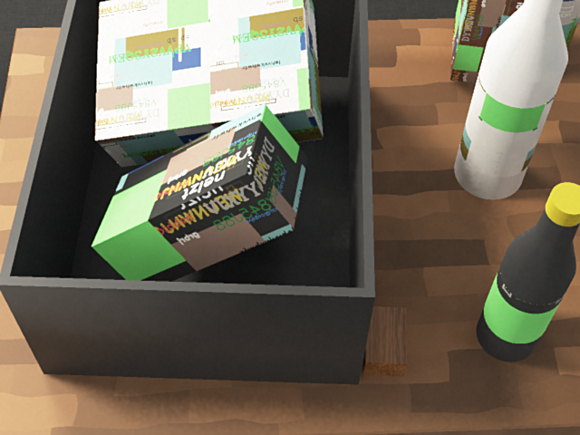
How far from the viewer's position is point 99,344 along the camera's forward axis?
2.600ft

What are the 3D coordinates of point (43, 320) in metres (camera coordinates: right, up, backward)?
(-0.209, -0.087, -0.757)

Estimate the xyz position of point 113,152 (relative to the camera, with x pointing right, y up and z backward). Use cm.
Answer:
(-16.9, 6.2, -85.3)

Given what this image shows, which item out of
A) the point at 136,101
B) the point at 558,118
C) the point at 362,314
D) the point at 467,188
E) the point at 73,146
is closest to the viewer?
the point at 362,314

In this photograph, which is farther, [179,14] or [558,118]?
[558,118]

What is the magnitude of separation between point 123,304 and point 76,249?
0.217 meters

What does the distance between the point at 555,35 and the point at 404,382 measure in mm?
348

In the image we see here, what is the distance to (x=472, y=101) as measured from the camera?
899mm

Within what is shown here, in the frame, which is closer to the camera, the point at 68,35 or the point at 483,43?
the point at 68,35

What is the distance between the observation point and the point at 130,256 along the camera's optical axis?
0.784 meters

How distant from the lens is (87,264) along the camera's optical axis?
0.914m

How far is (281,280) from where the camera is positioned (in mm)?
906

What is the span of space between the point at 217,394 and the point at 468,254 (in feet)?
0.982

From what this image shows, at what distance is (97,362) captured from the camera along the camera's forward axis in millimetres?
824

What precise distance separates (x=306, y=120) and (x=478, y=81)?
185 millimetres

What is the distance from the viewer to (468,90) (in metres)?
1.059

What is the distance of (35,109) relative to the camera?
1034mm

